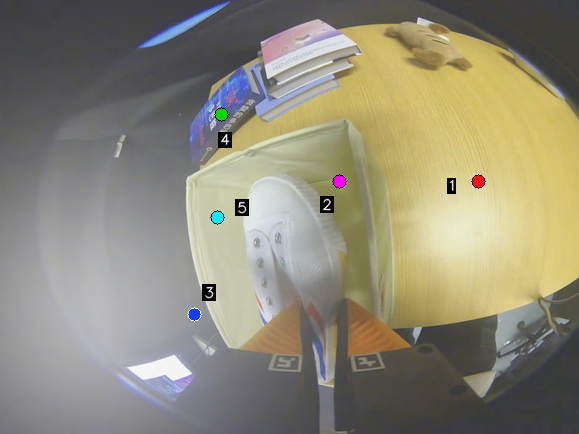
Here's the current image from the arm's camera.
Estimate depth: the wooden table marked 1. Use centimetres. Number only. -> 17.5
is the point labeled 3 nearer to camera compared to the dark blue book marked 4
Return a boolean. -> False
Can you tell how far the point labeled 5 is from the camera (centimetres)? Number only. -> 24.8
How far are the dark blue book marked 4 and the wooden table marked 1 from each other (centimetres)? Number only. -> 50.3
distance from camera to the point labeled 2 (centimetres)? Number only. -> 28.2
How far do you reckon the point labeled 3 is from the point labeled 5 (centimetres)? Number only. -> 72.0
